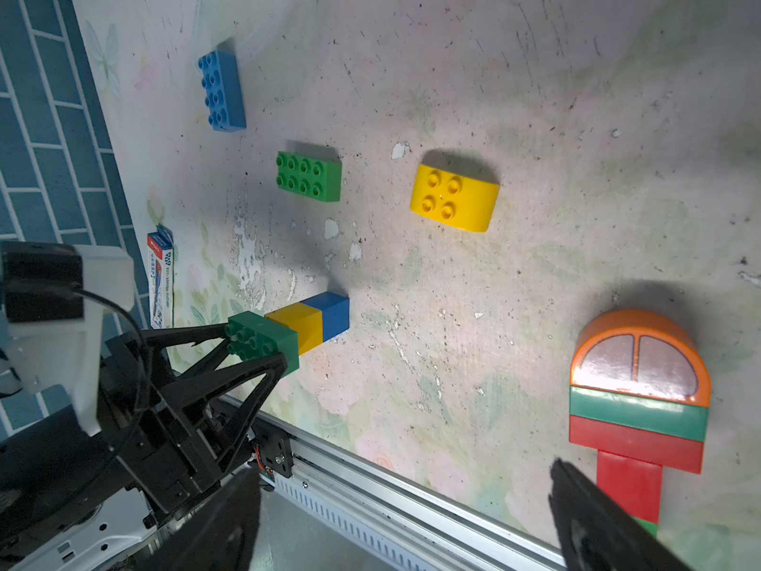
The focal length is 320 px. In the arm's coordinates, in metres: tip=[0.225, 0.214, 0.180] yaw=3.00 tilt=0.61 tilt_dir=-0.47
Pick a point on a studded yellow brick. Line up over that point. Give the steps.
Studded yellow brick: pixel (452, 199)
Where the gripper would land: (529, 314)
Gap right in the picture ≈ -0.054 m
Gap up in the picture ≈ 0.074 m
Picture right, in the arm's axes = (cos(yaw), sin(yaw)) = (cos(3.00), sin(3.00)) = (-0.990, 0.141)
Picture up, in the arm's axes = (-sin(yaw), cos(yaw)) = (-0.141, -0.990)
Move = gap right × picture right + gap up × picture up = -0.054 × (-0.990, 0.141) + 0.074 × (-0.141, -0.990) = (0.043, -0.081) m
New position = tip + move = (0.225, 0.214) + (0.043, -0.081) = (0.268, 0.133) m
Length of the move = √(0.043² + (-0.081)²) = 0.092 m
Already lined up (within 0.02 m)? 0.092 ≥ 0.02, so no
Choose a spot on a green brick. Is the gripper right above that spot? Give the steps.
Green brick: pixel (309, 177)
Where the gripper would land: (529, 314)
Gap right in the picture ≈ -0.193 m
Gap up in the picture ≈ 0.091 m
Picture right, in the arm's axes = (cos(yaw), sin(yaw)) = (cos(3.00), sin(3.00)) = (-0.990, 0.141)
Picture up, in the arm's axes = (-sin(yaw), cos(yaw)) = (-0.141, -0.990)
Move = gap right × picture right + gap up × picture up = -0.193 × (-0.990, 0.141) + 0.091 × (-0.141, -0.990) = (0.178, -0.117) m
New position = tip + move = (0.225, 0.214) + (0.178, -0.117) = (0.403, 0.097) m
Length of the move = √(0.178² + (-0.117)²) = 0.213 m
Lined up (within 0.02 m)? 0.213 ≥ 0.02, so no
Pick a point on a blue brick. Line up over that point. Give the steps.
Blue brick: pixel (217, 64)
Where the gripper would land: (529, 314)
Gap right in the picture ≈ -0.317 m
Gap up in the picture ≈ 0.195 m
Picture right, in the arm's axes = (cos(yaw), sin(yaw)) = (cos(3.00), sin(3.00)) = (-0.990, 0.141)
Picture up, in the arm's axes = (-sin(yaw), cos(yaw)) = (-0.141, -0.990)
Move = gap right × picture right + gap up × picture up = -0.317 × (-0.990, 0.141) + 0.195 × (-0.141, -0.990) = (0.286, -0.238) m
New position = tip + move = (0.225, 0.214) + (0.286, -0.238) = (0.511, -0.024) m
Length of the move = √(0.286² + (-0.238)²) = 0.372 m
Already lined up (within 0.02 m)? 0.372 ≥ 0.02, so no
